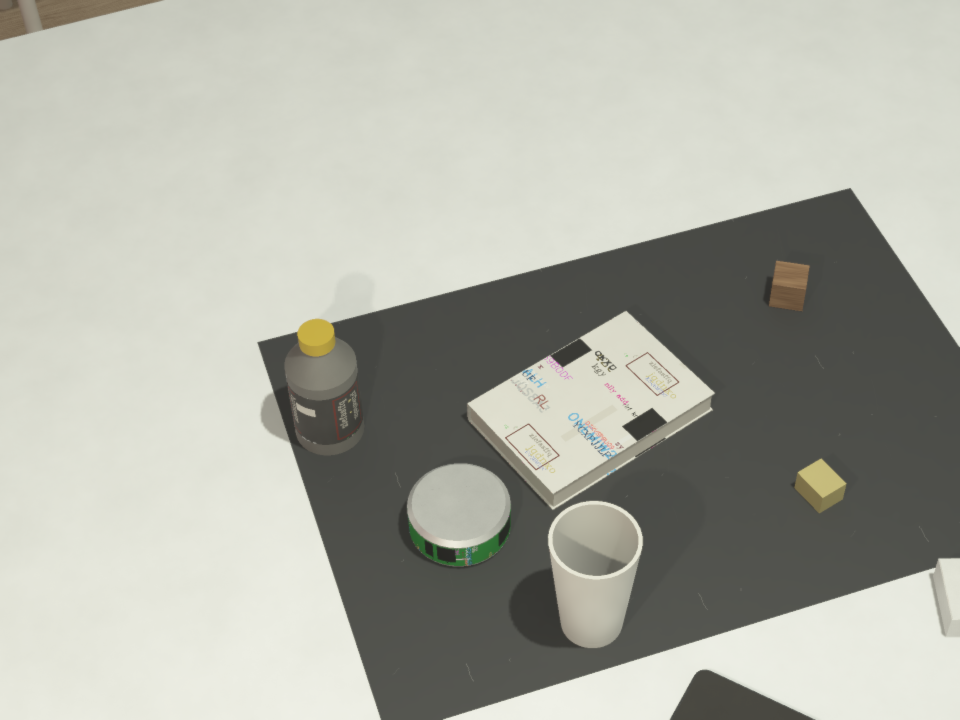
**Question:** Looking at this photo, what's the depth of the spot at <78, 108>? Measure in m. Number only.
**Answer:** 1.78

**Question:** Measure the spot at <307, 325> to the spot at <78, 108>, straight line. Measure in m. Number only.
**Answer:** 0.52

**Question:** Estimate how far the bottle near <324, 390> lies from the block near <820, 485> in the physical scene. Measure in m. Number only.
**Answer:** 0.42

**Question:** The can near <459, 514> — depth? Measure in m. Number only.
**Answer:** 1.39

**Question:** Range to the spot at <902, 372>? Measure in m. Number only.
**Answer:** 1.52

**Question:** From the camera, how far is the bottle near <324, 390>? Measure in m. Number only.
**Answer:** 1.41

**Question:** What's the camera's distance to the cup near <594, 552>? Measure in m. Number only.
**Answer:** 1.33

